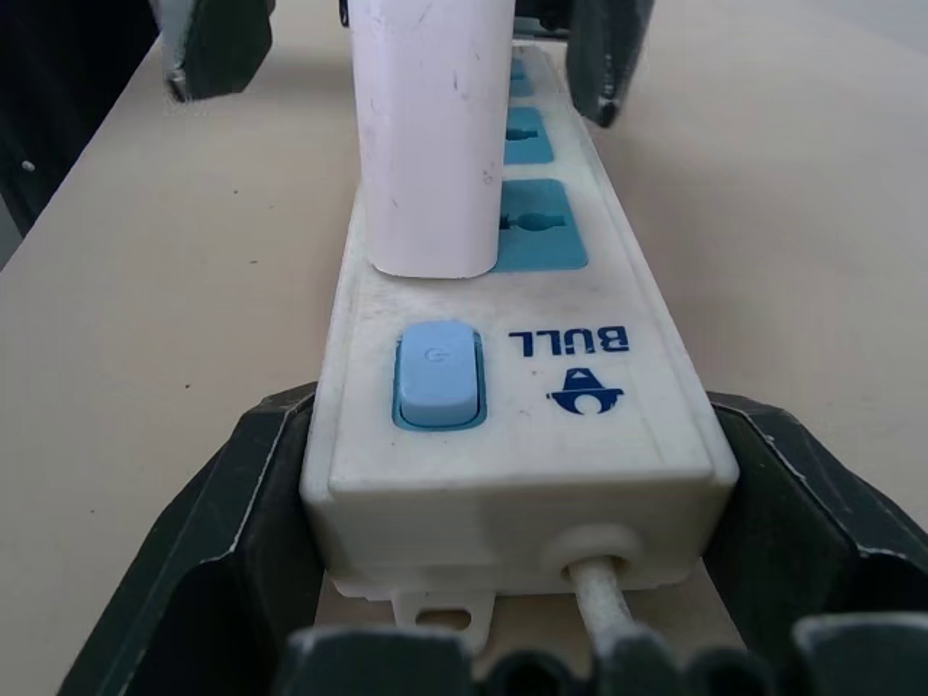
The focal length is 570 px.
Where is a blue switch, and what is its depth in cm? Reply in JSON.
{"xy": [437, 374], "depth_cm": 7.7}
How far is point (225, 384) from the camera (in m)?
0.129
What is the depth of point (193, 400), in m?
0.125
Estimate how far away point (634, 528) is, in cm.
7.3
